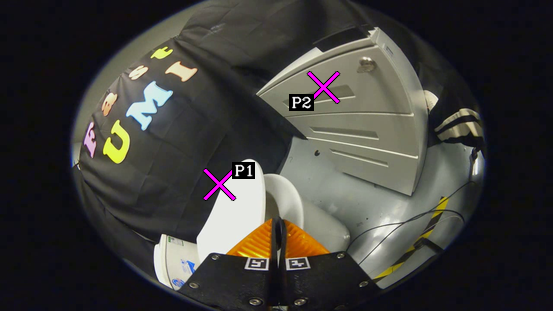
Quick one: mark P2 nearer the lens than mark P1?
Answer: Yep
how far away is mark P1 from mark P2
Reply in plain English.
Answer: About 92.2 centimetres, straight-line.
